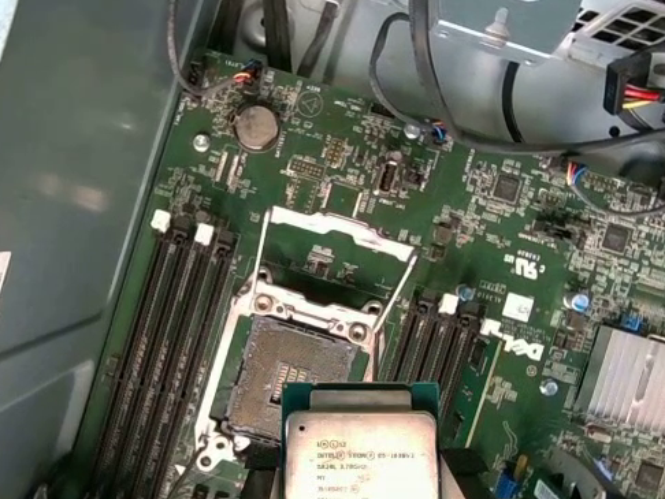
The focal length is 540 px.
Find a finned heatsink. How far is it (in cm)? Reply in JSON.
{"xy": [635, 380], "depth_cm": 24.9}
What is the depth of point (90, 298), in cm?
23.2
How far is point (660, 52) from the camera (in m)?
0.227
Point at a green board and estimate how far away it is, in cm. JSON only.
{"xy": [457, 196], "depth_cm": 26.0}
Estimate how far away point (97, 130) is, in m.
0.188
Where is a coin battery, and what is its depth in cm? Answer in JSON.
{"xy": [255, 125], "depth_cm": 25.5}
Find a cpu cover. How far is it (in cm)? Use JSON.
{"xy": [357, 231], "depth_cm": 25.9}
